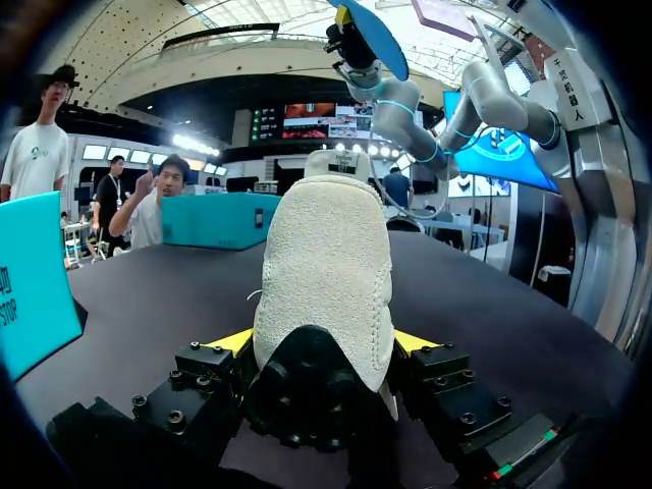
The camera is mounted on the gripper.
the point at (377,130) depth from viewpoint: 46.5 cm.
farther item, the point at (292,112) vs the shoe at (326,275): The point at (292,112).
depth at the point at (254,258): 44.1 cm.
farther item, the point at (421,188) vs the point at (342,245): The point at (421,188).
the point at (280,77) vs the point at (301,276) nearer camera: The point at (301,276).
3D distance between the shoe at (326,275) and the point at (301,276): 0.8 cm.
